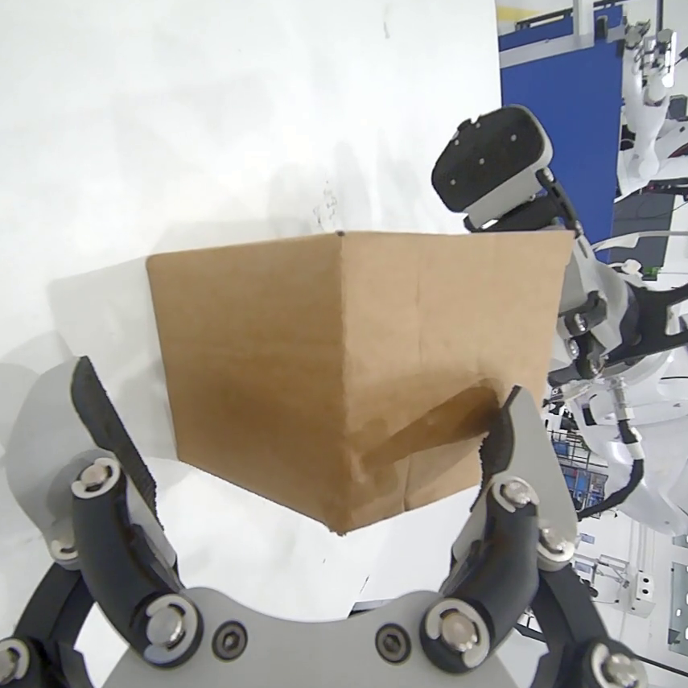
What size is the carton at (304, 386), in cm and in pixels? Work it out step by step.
True span ≈ 13.7 cm
Edge pixels: (170, 402), (548, 359)
Apparent span = √((548 − 170)² + (402 − 359)²) = 380 px
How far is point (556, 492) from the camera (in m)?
0.085
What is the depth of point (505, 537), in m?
0.075
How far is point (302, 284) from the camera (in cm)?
9.5
